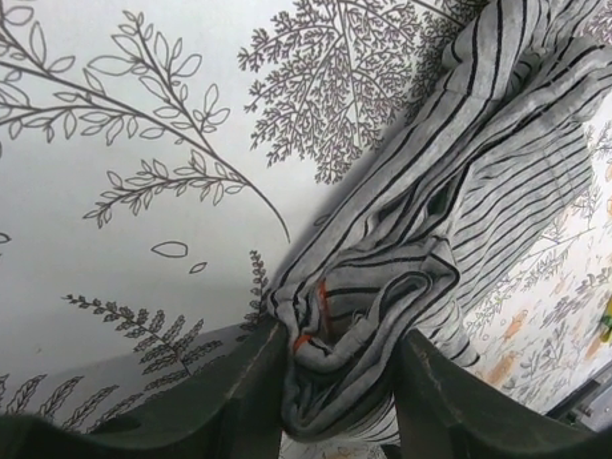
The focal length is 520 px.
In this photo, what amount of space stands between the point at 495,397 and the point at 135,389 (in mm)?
85

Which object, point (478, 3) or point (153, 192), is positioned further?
point (478, 3)

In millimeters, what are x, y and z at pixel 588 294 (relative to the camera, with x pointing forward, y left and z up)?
(365, -207, -47)

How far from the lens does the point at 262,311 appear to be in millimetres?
143

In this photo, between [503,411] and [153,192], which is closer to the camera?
[503,411]

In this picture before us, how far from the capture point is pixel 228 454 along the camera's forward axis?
2.98 inches

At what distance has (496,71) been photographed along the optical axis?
0.140 meters

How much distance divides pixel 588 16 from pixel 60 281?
167 millimetres

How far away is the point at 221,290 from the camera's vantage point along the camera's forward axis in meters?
0.130

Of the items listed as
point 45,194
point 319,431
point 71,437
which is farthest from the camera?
point 319,431

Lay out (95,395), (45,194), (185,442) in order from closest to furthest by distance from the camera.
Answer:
(185,442) < (45,194) < (95,395)

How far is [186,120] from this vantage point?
0.343 ft

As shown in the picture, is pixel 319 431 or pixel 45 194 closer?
pixel 45 194

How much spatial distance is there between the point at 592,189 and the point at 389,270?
18.5cm

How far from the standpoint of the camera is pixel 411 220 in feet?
0.470

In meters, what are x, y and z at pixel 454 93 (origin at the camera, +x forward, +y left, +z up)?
(0.139, -0.040, 0.036)

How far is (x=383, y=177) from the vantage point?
0.139m

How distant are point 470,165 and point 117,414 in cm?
11.3

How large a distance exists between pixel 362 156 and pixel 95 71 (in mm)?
72

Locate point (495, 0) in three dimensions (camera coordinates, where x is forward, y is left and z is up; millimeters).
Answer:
(141, -51, 61)

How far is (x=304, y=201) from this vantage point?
0.135 m

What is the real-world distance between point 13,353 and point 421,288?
94 millimetres

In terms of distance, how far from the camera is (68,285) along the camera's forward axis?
4.07 inches
